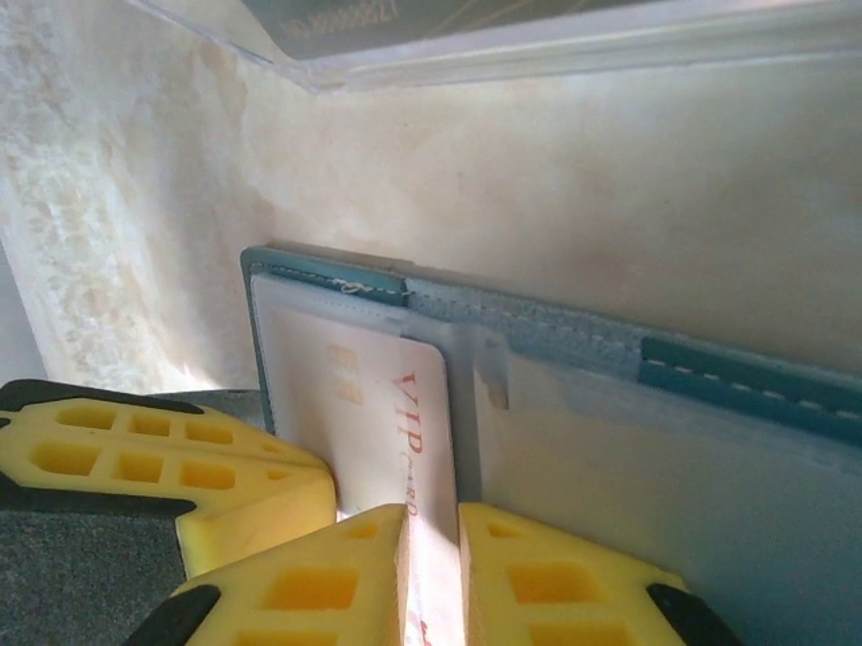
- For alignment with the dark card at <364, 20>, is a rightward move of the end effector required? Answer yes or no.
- no
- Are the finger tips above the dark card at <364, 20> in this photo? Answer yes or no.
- No.
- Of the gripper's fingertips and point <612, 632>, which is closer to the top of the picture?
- The gripper's fingertips are nearer the top of the picture than point <612, 632>.
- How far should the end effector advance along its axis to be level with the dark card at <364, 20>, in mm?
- Around 19 mm forward.
